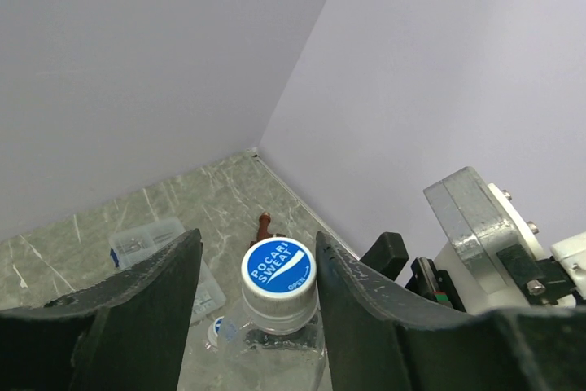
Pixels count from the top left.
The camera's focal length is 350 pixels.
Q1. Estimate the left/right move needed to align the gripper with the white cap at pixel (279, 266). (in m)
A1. 0.009 m right.

